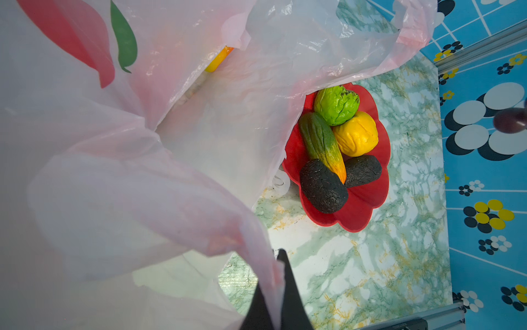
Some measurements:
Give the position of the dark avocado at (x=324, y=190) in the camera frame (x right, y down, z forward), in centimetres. (7.1, 4.9, 26.2)
